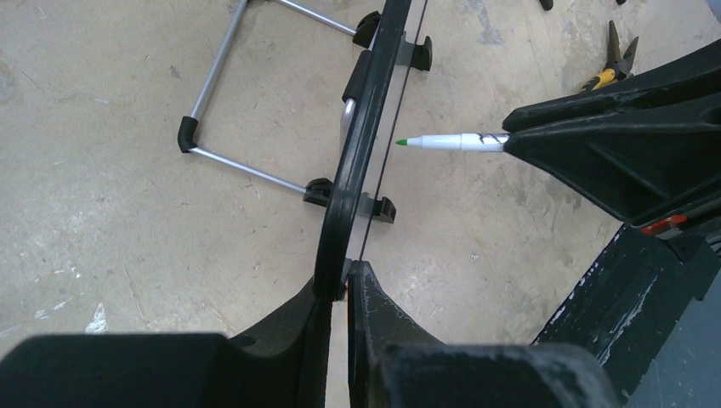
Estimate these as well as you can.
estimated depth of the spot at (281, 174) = 288 mm
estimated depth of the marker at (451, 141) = 199 mm
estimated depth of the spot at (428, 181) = 327 mm
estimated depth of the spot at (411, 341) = 74 mm
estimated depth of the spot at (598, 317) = 356 mm
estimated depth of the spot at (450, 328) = 311 mm
